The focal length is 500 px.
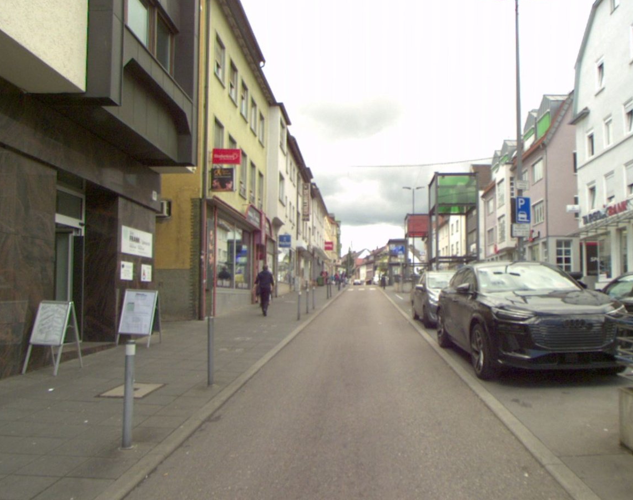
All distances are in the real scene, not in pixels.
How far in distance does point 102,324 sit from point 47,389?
283cm

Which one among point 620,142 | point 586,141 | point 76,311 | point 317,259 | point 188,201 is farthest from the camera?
point 317,259

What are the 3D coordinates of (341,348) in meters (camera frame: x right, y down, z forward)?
(0.58, 2.15, 10.83)

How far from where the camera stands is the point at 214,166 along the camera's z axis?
1572 centimetres

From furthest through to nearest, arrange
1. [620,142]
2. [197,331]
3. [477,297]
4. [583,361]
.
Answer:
1. [620,142]
2. [197,331]
3. [477,297]
4. [583,361]

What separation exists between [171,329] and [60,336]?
636 centimetres

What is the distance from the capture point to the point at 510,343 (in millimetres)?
5956

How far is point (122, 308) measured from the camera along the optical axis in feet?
33.1

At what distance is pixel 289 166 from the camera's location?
1282 inches

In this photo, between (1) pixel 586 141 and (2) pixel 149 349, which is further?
(1) pixel 586 141

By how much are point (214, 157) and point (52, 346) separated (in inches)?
372

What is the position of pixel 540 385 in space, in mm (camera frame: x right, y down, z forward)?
(3102, 1867, 6631)

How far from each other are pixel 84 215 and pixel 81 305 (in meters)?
1.72

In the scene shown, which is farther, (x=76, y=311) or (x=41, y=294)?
(x=76, y=311)

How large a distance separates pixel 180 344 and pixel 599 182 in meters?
23.5

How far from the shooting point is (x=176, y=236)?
14934 millimetres

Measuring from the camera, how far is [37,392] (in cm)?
689

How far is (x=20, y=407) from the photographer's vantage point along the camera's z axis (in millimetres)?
6148

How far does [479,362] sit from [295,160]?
30017 millimetres

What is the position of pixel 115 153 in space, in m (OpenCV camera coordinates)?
(-3.71, -1.76, 9.91)

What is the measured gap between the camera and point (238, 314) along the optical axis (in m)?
17.9

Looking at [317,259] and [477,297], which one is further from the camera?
[317,259]

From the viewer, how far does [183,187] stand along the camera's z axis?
15019mm
